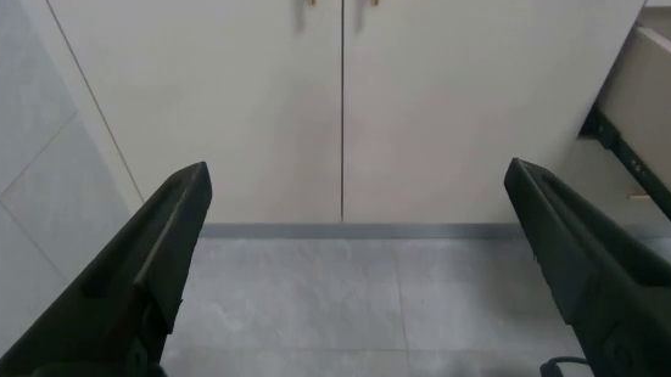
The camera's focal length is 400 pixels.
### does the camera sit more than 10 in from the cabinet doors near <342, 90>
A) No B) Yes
B

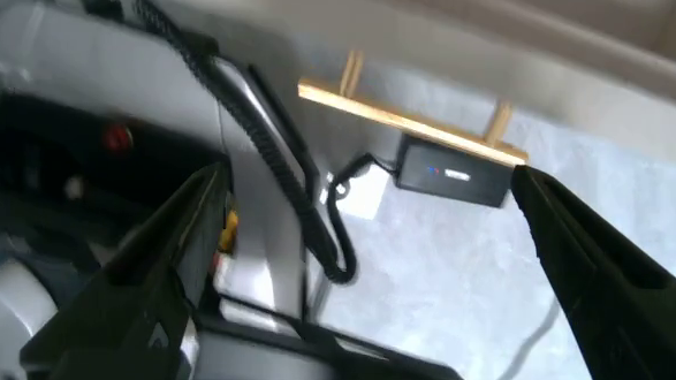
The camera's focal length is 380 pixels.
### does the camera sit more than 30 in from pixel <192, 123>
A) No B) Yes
A

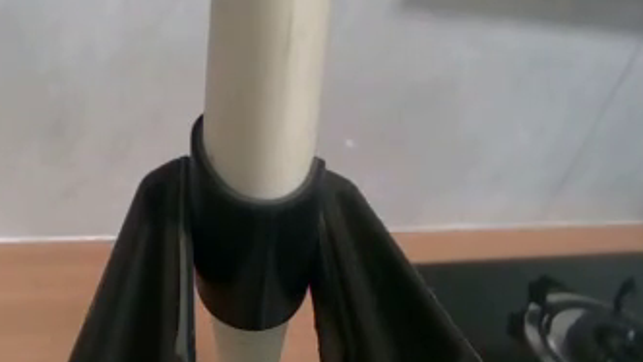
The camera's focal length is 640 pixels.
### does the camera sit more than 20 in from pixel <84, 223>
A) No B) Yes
B

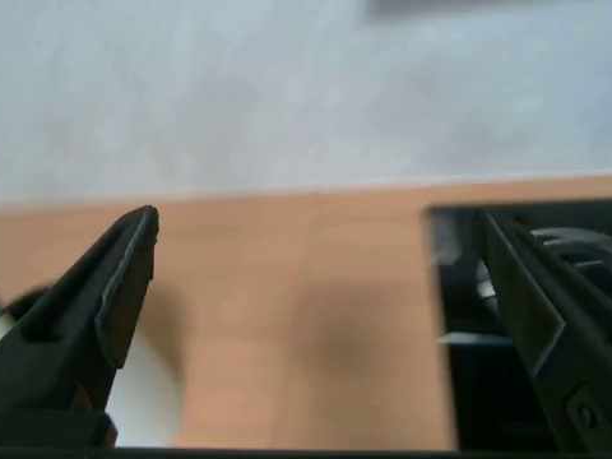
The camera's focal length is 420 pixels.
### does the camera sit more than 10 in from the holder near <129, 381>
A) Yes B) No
A

